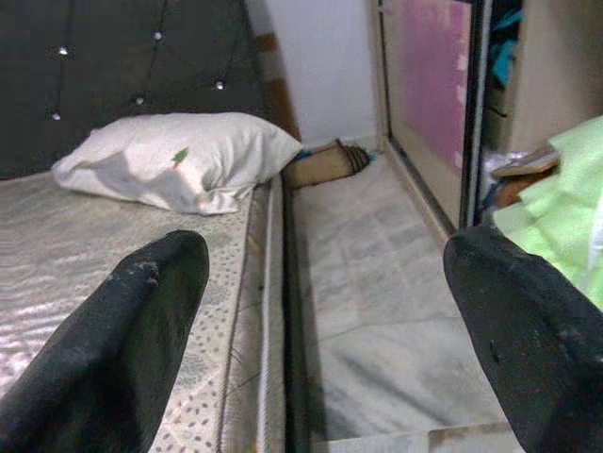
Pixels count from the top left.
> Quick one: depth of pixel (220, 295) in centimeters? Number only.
67.6
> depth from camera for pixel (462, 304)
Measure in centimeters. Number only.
9.4
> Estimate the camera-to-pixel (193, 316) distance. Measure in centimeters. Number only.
9.6
